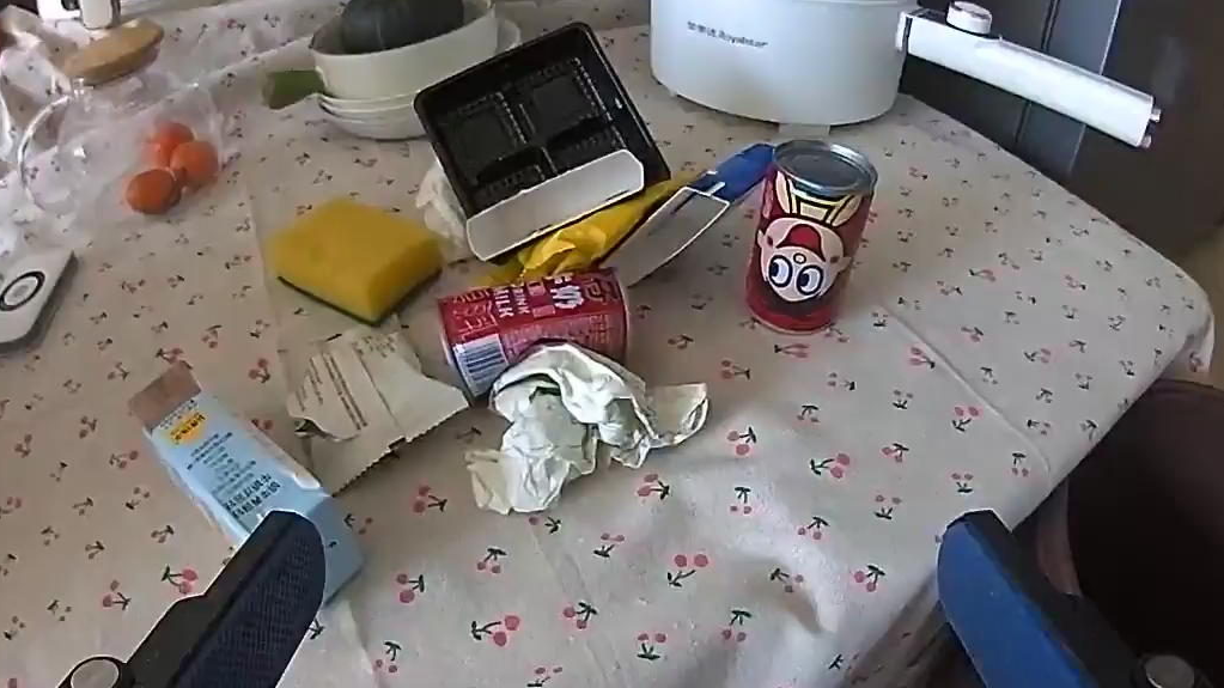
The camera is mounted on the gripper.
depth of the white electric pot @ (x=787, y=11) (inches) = 19
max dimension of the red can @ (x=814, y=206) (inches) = 4
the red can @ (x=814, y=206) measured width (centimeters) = 5
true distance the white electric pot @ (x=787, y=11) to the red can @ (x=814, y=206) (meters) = 0.23
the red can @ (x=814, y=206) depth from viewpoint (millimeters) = 322
